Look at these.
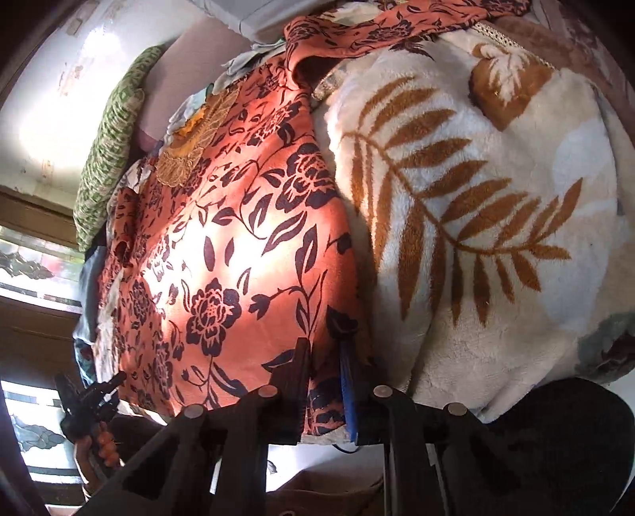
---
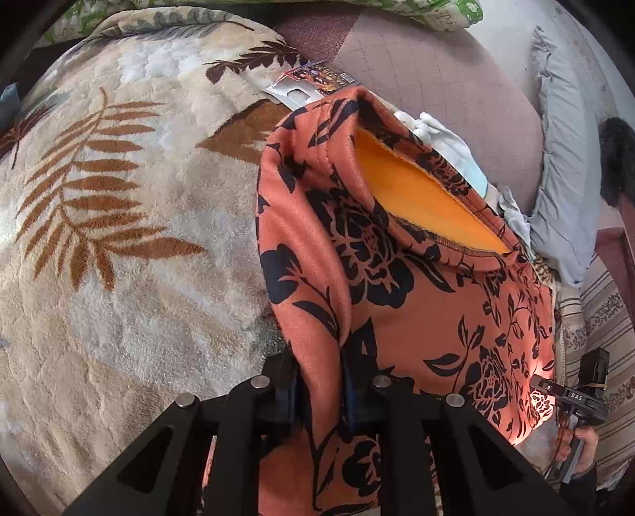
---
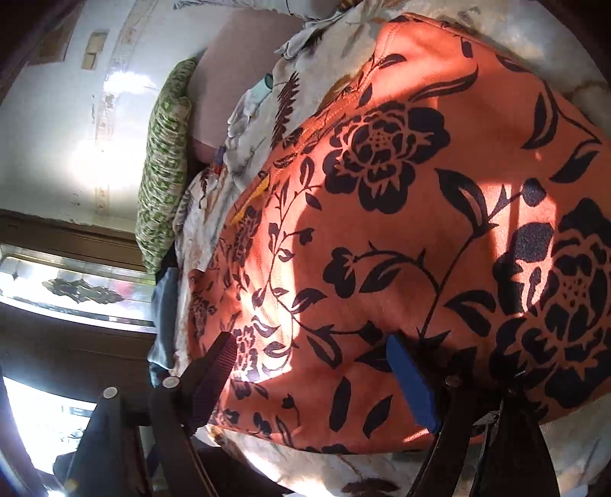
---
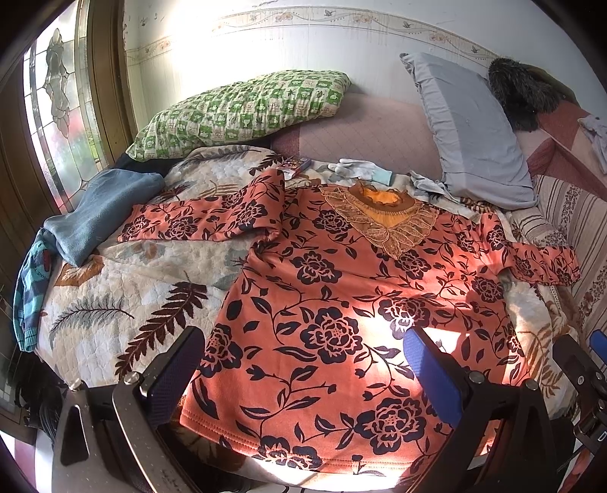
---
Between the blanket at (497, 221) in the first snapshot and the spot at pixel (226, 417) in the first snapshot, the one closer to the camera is the spot at pixel (226, 417) in the first snapshot.
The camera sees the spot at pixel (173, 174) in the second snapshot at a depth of 4.8 in.
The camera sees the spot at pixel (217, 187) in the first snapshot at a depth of 8.9 in.
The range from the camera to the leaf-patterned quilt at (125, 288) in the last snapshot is 12.2 in.
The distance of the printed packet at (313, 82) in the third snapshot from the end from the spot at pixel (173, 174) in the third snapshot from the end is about 6.9 in.
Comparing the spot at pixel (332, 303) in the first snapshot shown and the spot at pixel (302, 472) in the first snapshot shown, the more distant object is the spot at pixel (302, 472) in the first snapshot shown.
